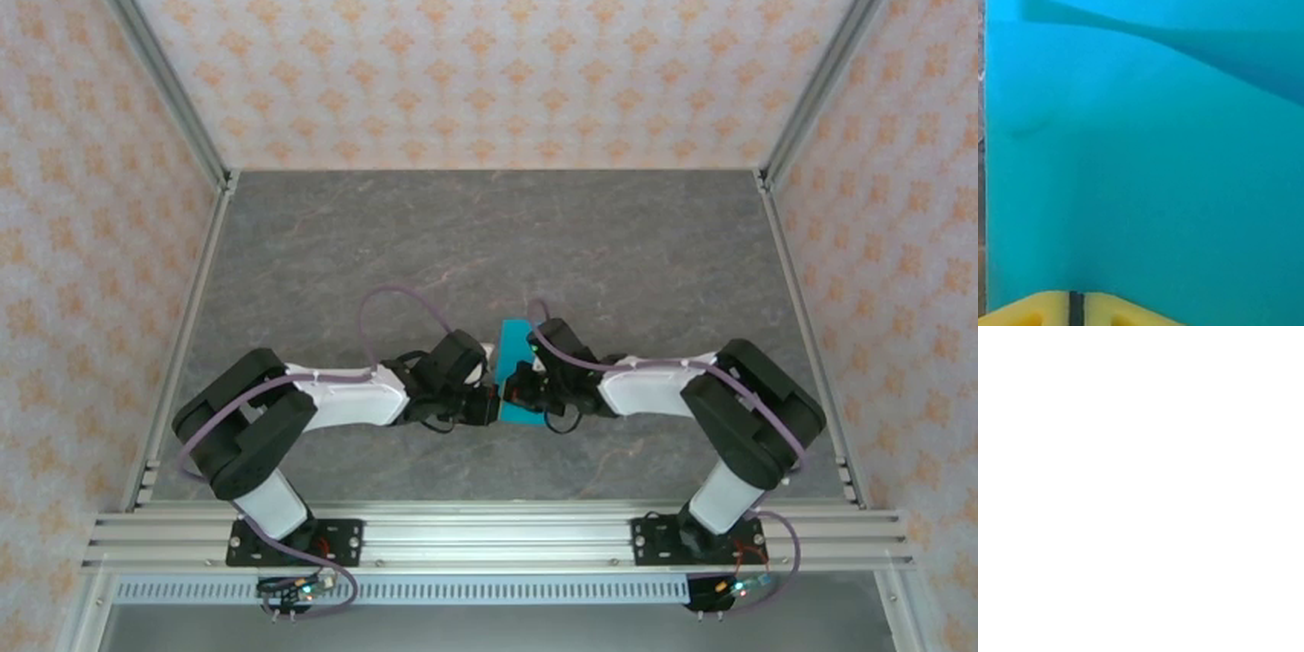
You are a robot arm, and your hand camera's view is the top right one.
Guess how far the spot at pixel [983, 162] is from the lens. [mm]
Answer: 102
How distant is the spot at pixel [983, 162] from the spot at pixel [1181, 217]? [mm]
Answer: 40
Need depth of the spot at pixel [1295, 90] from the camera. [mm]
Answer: 67
